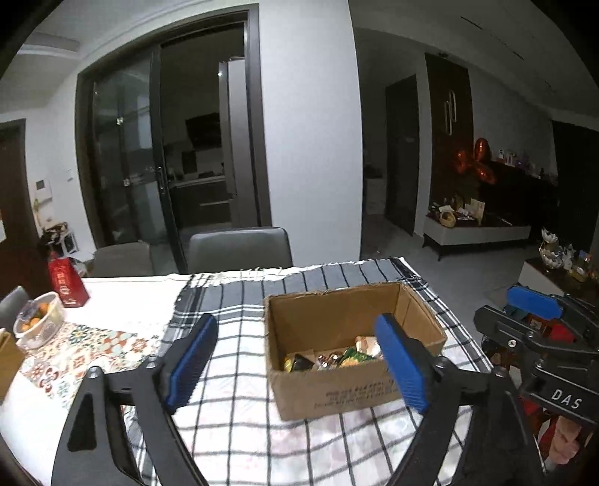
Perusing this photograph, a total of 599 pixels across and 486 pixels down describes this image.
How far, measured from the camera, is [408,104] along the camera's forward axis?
2174 mm

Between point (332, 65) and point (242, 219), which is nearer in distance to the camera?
point (332, 65)

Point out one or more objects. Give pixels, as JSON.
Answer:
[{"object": "patterned mat", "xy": [75, 359]}]

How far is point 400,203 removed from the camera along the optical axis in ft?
9.728

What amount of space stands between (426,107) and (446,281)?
1855mm

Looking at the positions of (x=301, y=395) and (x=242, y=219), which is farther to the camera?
(x=242, y=219)

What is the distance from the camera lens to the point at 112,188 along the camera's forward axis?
52.60 inches

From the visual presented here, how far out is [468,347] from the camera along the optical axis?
1.187 ft

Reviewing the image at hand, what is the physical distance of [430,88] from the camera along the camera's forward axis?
165.5cm

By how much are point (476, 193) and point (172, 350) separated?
3.043 metres

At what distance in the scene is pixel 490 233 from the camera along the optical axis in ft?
6.462

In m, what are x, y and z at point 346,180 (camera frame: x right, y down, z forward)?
(0.314, -0.460, 1.367)

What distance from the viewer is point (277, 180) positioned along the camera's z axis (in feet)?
4.403

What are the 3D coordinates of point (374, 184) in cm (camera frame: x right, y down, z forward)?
(119.8, -107.3, 326.9)

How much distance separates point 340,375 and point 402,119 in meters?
3.223

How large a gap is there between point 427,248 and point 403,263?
6.619 ft

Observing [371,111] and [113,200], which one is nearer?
[113,200]

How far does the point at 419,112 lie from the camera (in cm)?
201.4
